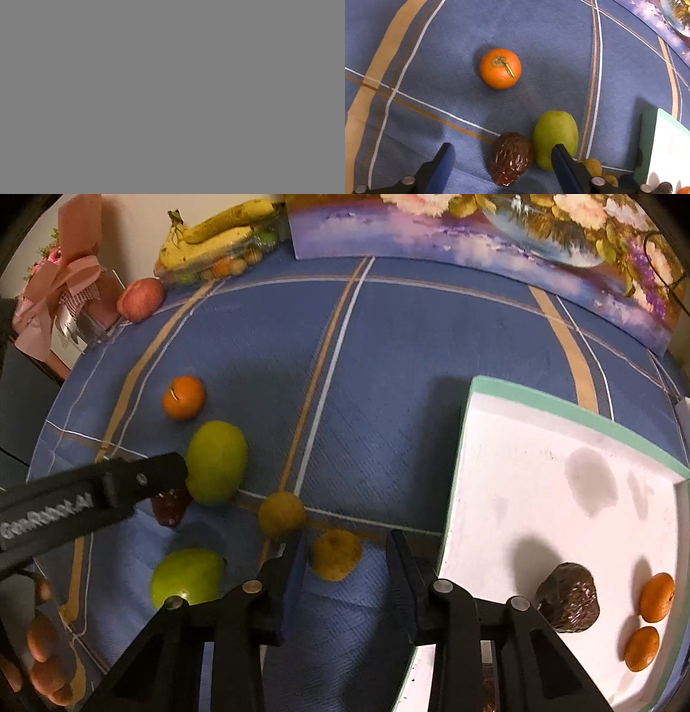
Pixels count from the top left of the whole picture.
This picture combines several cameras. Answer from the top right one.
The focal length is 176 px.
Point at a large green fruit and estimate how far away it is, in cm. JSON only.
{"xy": [555, 135], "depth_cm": 12.7}
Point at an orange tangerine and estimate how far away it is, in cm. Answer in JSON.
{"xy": [500, 68], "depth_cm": 14.0}
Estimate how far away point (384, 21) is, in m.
0.159
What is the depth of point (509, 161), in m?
0.121
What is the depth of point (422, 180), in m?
0.074
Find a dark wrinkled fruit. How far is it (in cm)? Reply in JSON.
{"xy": [512, 158], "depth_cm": 12.1}
